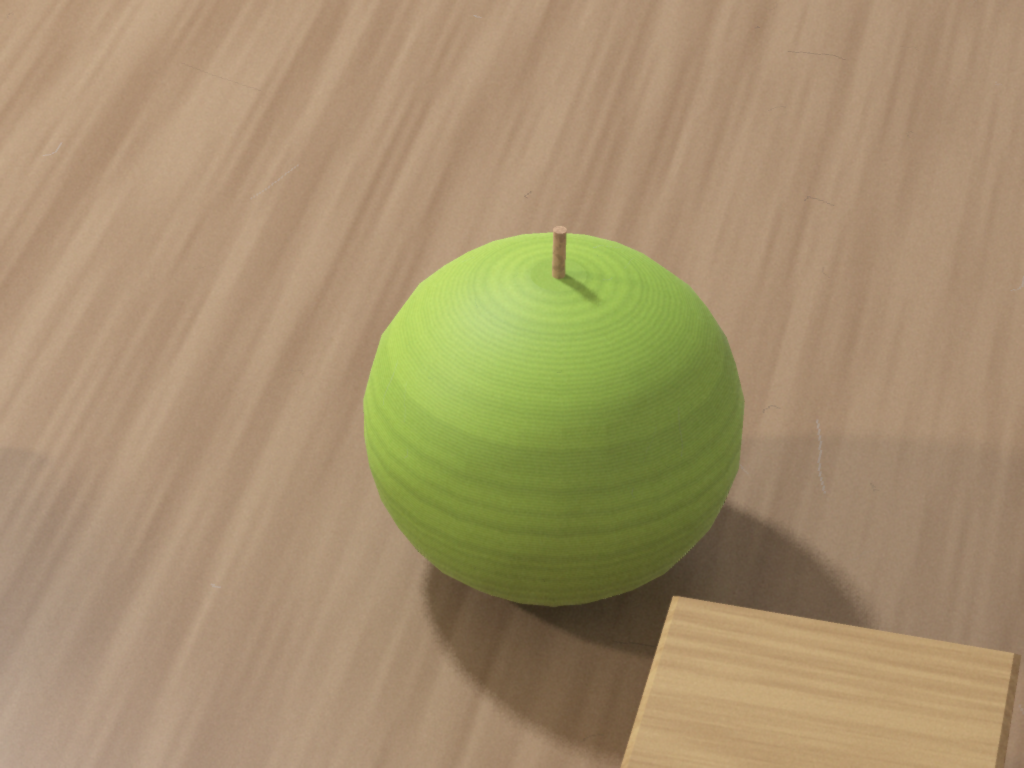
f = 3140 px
The z-distance from the camera to point [766, 649] is 54.5 centimeters.
Of point [741, 542] and point [835, 669], the one in front from the camera's view is point [835, 669].
Point [411, 521] lies at roughly 59.0 centimeters from the camera.
Between point [741, 71] and point [452, 490], the one more in the foreground is point [452, 490].
The z-distance from the camera to point [41, 620] is 60.7 centimeters.
Point [452, 490] and point [741, 542] sit about 7.8 centimeters from each other.
